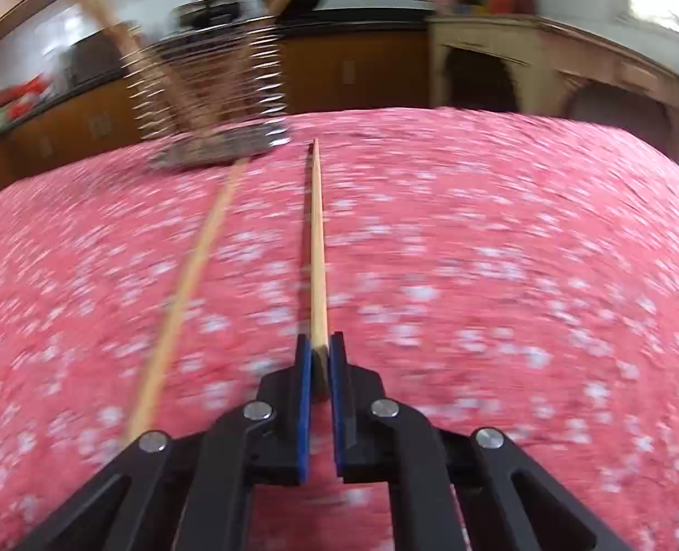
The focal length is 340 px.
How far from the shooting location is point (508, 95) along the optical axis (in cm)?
120.7

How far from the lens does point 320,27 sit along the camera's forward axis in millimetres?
1091

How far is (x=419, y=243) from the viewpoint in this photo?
188 mm

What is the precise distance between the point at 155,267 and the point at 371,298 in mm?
128

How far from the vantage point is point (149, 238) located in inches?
8.15

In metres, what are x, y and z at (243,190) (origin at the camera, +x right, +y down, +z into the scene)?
(-0.074, -0.066, 0.250)

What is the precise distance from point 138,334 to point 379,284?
0.121 m

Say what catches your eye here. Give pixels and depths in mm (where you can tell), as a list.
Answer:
- worktop (514, 260): 172 mm
- wire holder (216, 85)

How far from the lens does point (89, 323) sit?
0.148 m

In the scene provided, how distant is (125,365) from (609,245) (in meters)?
0.294

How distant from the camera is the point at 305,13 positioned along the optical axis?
1232mm

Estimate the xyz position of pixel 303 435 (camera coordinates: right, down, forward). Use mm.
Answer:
(-8, 39, 76)

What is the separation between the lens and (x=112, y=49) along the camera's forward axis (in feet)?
4.244

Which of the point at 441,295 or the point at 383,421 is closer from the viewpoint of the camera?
the point at 383,421

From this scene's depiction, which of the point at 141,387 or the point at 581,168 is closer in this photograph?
the point at 141,387

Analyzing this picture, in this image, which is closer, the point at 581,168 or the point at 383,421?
the point at 383,421

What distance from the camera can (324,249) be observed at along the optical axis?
7.36 inches

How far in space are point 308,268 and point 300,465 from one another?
11.9 cm
